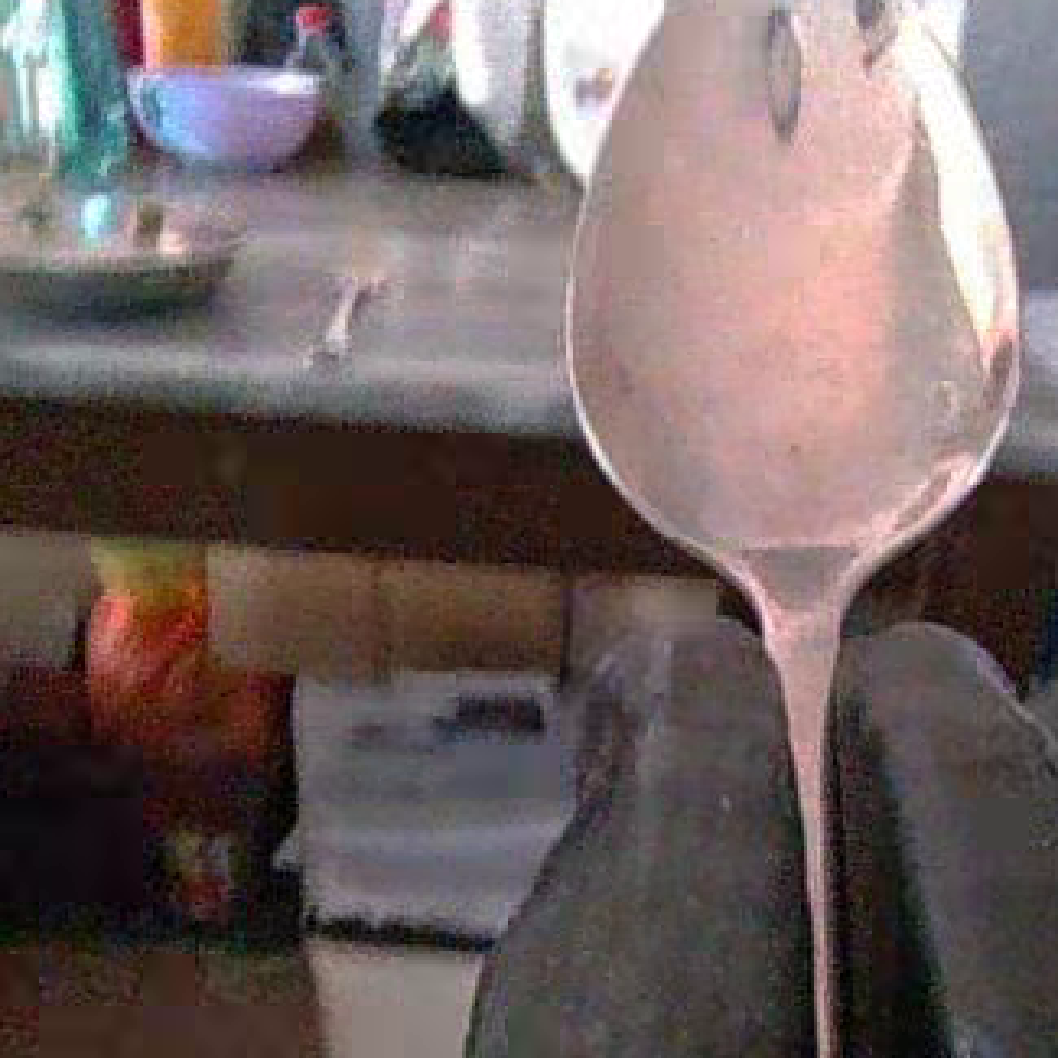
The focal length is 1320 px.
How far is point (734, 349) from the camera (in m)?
0.117
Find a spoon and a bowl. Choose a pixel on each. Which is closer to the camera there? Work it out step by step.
Spoon: pixel (789, 268), depth ≈ 11.7 cm
Bowl: pixel (232, 118), depth ≈ 94.1 cm
Comparison: 11.7 < 94.1
Closer to the camera: spoon
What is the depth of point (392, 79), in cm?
107.3
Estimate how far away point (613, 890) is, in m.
0.066
